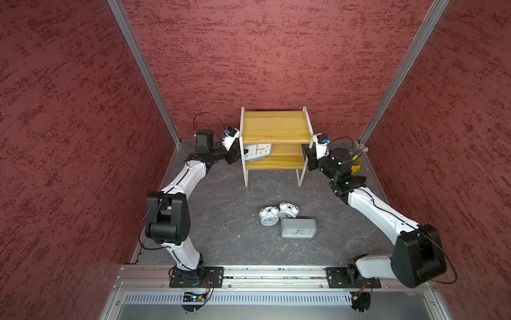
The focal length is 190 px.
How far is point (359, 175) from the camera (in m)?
1.06
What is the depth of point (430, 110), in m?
0.77
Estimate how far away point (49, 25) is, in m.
0.51
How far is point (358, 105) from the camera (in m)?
1.07
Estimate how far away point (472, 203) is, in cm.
61.6
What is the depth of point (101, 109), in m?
0.67
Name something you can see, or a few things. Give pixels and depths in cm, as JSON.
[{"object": "perforated grey cable tray", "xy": [342, 297], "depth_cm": 72.0}]
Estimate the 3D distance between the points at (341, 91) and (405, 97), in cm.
28.3
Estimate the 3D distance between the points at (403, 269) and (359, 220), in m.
0.49
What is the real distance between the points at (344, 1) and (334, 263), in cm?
101.2
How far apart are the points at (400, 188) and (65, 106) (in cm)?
132.7
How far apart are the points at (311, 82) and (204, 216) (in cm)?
83.8
